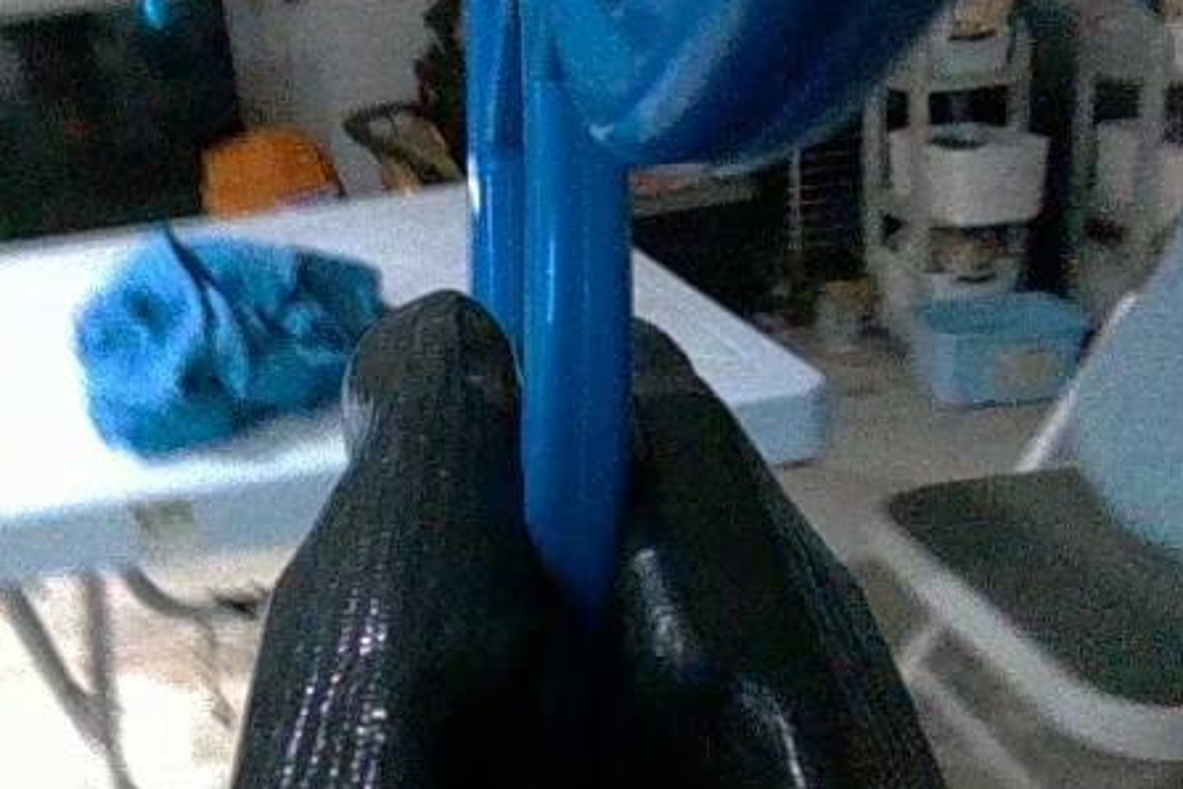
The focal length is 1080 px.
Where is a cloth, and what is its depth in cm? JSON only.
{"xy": [213, 334], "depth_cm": 63.6}
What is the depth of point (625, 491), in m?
0.07
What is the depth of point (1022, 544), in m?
0.97
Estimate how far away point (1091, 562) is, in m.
0.93
